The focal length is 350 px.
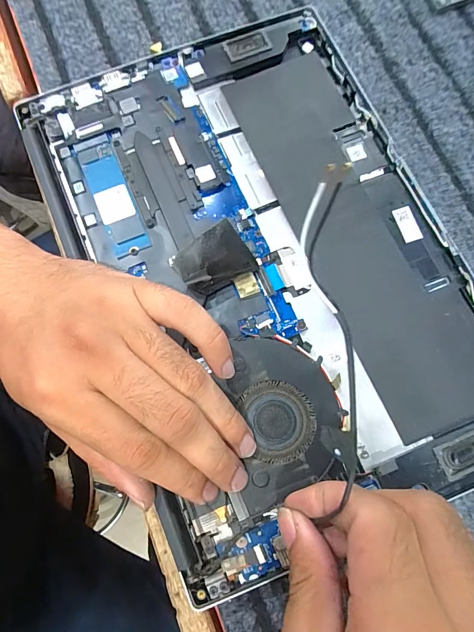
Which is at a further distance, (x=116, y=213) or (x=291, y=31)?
(x=291, y=31)

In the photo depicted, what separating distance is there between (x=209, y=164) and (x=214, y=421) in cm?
16.1

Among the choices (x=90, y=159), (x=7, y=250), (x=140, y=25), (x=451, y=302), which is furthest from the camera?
(x=140, y=25)

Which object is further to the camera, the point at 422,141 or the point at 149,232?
the point at 422,141

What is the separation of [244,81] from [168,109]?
55 millimetres

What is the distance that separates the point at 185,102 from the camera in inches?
10.29

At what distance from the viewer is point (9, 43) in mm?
299

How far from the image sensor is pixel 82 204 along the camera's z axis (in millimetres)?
228

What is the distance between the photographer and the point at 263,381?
0.613 ft

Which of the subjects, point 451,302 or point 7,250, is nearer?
point 7,250

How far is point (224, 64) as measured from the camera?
26.9cm

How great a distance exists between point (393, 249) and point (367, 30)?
0.178 meters

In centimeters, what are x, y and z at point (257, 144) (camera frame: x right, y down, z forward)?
(1.1, -10.1, 25.1)

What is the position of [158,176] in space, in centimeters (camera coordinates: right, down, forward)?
(-5.0, -7.9, 23.6)

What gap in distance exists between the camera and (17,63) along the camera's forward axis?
294mm

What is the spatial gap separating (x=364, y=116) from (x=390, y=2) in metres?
0.113

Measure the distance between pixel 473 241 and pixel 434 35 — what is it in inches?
6.32

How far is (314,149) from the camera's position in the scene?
249mm

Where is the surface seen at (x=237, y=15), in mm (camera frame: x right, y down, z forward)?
(-3, -210, 310)

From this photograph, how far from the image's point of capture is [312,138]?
25.2cm

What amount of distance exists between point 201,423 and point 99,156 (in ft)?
0.616

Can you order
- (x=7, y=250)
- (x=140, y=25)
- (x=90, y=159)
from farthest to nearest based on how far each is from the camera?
(x=140, y=25)
(x=90, y=159)
(x=7, y=250)

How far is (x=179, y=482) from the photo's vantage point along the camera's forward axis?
0.470 ft
